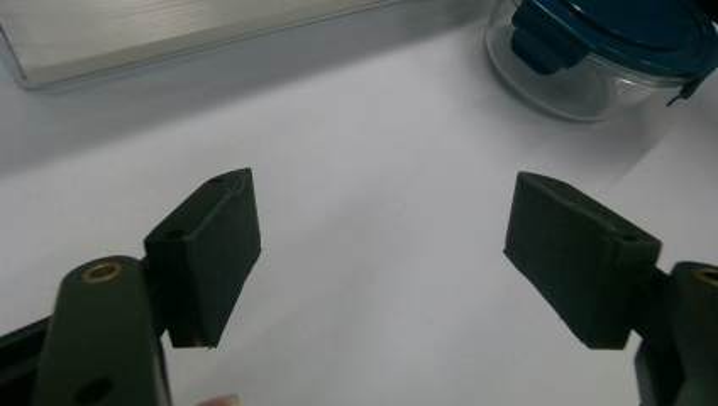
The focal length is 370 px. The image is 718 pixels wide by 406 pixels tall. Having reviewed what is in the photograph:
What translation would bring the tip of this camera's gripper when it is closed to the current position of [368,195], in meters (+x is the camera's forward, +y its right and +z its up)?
(0.094, 0.000, 0.000)

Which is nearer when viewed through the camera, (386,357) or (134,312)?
(134,312)

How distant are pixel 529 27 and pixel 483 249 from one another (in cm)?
13.9

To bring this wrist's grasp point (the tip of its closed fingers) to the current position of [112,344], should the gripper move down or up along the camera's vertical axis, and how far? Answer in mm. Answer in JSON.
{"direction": "down", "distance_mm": 25}

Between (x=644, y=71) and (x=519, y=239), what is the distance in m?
0.183

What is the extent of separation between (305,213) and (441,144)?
0.101m

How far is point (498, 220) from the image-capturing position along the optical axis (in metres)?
0.214

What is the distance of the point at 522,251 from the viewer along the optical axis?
0.103 metres

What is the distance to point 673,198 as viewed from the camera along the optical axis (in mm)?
259

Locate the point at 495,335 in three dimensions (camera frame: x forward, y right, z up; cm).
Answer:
(17.8, 6.6, -6.4)

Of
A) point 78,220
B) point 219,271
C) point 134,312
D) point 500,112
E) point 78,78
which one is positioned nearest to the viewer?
point 134,312

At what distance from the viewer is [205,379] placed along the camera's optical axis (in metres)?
0.141

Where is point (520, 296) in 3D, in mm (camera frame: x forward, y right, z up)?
(192, 85, -49)

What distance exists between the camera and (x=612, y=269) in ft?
0.249

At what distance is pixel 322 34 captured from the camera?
260 millimetres

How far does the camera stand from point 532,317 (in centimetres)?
18.8

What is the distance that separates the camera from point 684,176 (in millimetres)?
274

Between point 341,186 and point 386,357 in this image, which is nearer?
point 386,357

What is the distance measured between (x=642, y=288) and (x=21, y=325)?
0.645 feet

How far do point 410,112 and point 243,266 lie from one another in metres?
0.179

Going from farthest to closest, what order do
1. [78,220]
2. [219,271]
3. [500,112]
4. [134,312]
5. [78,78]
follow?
[500,112] > [78,78] > [78,220] > [219,271] > [134,312]

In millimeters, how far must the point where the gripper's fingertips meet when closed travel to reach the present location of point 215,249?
48

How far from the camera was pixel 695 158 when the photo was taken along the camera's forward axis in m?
0.288

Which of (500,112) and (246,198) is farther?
(500,112)

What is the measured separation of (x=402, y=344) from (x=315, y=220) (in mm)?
72

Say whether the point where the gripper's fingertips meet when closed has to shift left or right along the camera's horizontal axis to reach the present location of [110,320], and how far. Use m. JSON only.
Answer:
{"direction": "left", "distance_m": 0.043}

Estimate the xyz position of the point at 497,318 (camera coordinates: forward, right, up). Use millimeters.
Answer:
(183, 69, -58)
